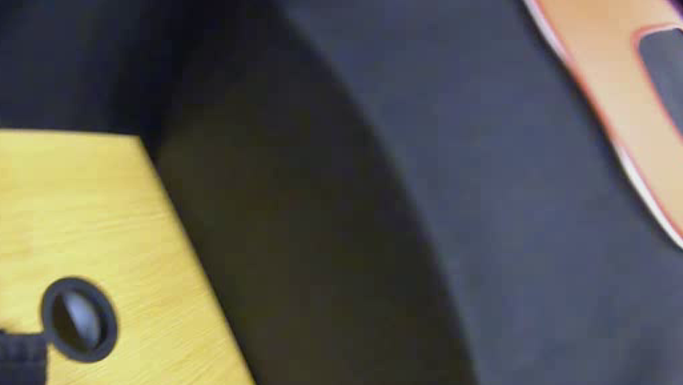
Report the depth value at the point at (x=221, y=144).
42.8cm

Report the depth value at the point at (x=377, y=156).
35.8cm

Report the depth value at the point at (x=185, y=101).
44.0cm

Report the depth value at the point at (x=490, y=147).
31.9cm

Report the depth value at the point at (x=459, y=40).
31.4cm

